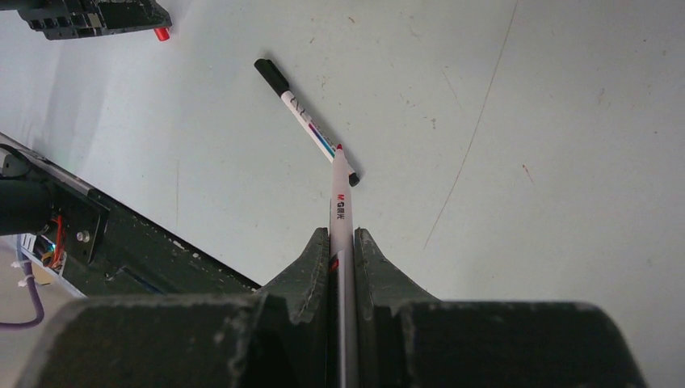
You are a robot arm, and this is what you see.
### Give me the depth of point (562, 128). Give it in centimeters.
23 centimeters

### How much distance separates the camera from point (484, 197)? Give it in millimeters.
247 millimeters

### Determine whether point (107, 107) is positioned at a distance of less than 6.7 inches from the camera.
no

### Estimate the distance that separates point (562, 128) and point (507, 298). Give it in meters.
0.12 meters

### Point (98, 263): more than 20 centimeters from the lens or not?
yes

